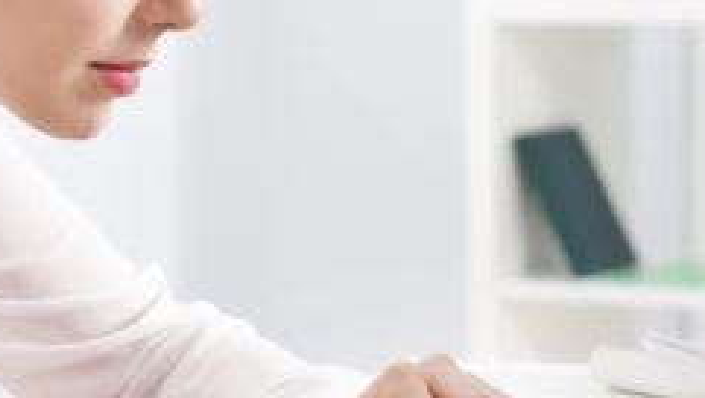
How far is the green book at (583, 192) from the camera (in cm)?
493.5
